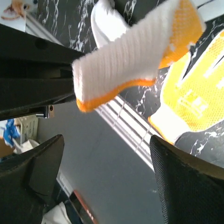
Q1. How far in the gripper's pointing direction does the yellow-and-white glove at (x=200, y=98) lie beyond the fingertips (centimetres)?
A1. 15.7cm or so.

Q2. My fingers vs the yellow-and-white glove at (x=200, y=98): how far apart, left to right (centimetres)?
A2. From here, 16.9cm right.

